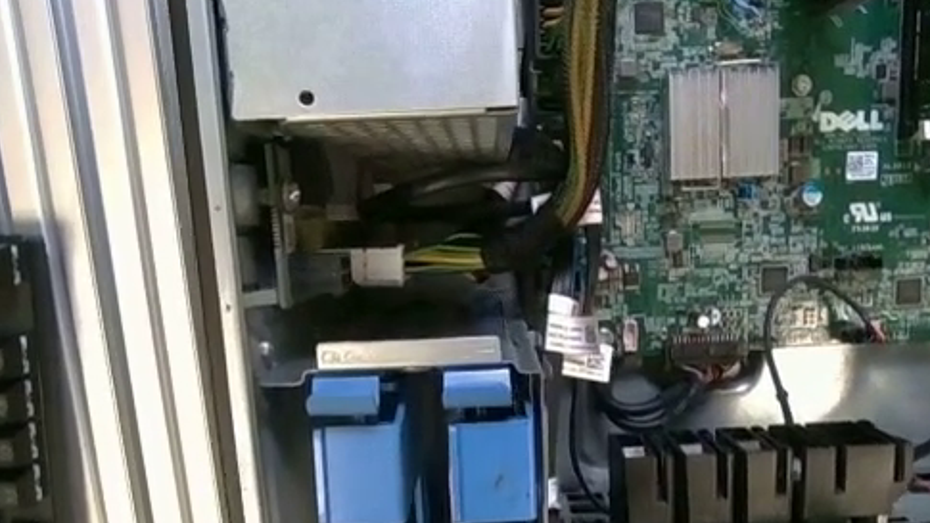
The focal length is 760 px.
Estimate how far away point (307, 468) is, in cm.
20.6
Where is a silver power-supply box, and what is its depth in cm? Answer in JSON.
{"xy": [372, 20], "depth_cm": 16.0}
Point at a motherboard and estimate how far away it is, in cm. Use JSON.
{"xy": [785, 138], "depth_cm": 30.9}
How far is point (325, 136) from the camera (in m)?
0.192
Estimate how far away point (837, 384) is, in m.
0.339
